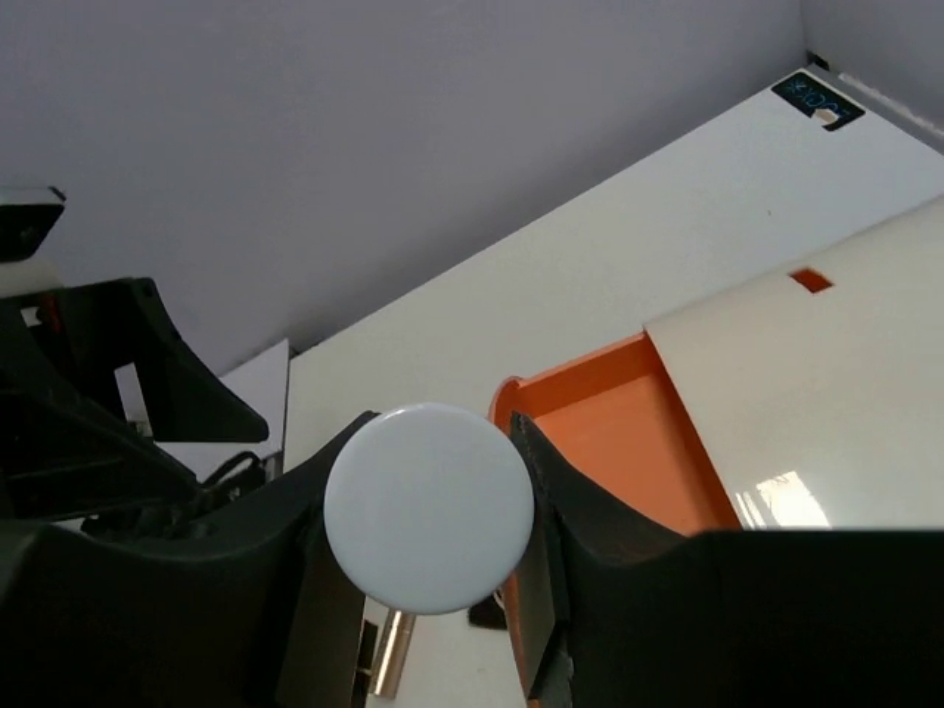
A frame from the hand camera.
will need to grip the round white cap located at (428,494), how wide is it Close to 31 millimeters.
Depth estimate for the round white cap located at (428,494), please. About 85 millimeters.
